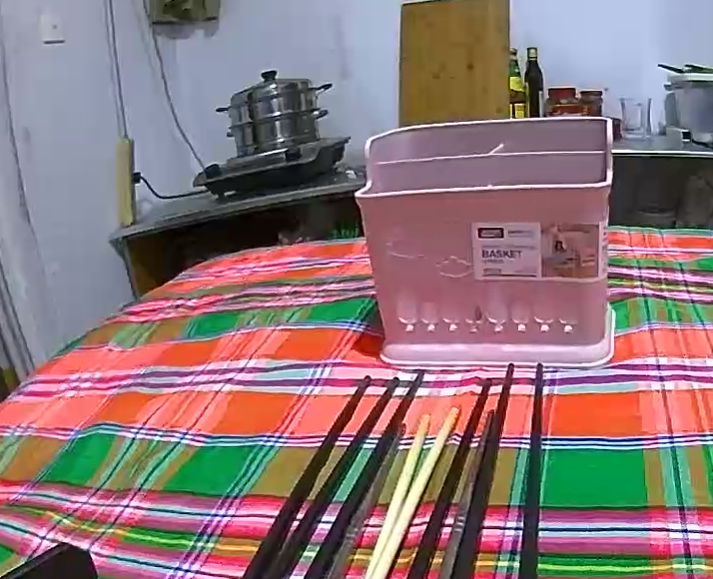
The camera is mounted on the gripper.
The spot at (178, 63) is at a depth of 6.2 ft.
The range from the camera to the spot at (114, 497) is 1.0 ft.
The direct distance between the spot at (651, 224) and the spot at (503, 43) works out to 2.2 ft.
